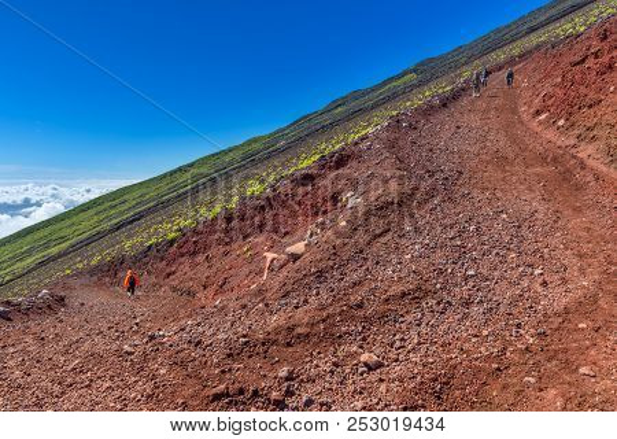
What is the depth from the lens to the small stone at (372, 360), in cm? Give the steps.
Edge pixels: (360, 355), (380, 367)
True span across the view: about 37.9 cm
Apparent span = sqrt((380 - 360)^2 + (367 - 355)^2) = 23 px
Focal length: about 410 px
Distance = focal length * true span / apparent span = 410 * 37.9 / 23 = 675.6 cm
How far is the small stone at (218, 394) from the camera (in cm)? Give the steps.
Edge pixels: (208, 397), (228, 389)
True span across the view: about 33.7 cm
Apparent span = sqrt((228 - 208)^2 + (397 - 389)^2) = 22 px
Distance = focal length * true span / apparent span = 410 * 33.7 / 22 = 628.0 cm
